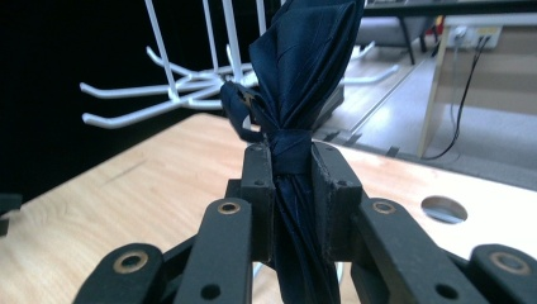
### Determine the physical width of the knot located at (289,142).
1.4 cm

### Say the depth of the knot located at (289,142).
Its depth is about 10.0 cm.

